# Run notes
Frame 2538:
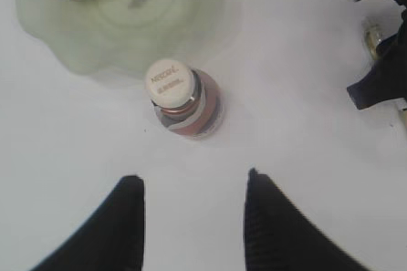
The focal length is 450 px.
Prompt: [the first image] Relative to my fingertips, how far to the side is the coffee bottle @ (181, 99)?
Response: left 0.7 cm

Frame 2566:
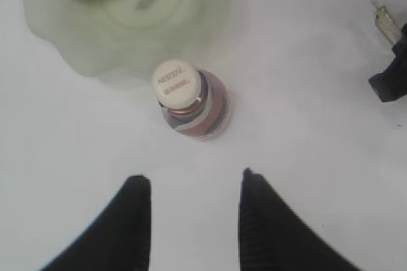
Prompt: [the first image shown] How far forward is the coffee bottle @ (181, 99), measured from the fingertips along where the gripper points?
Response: approximately 16.8 cm

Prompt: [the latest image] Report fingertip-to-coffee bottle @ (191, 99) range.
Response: approximately 17.5 cm

